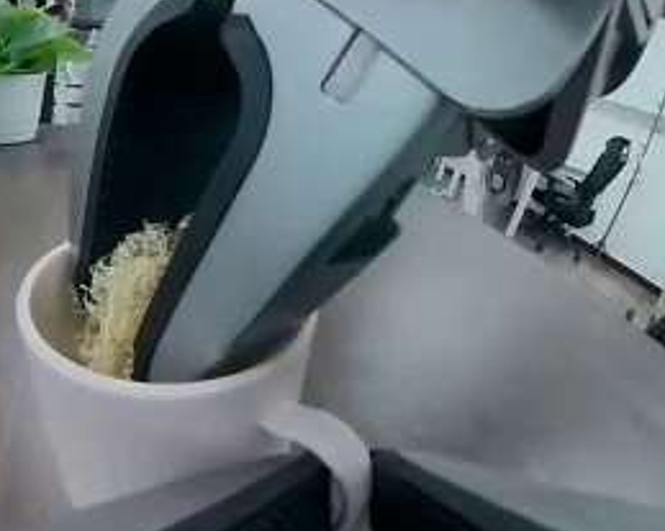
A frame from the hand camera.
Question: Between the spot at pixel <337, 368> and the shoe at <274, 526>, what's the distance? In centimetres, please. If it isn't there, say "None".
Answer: None

Question: How far from the camera would you say the cup at <147, 416> is? In centimetres, please. If it isn't there, say "None".
Answer: It's roughly 6.7 cm from the lens.

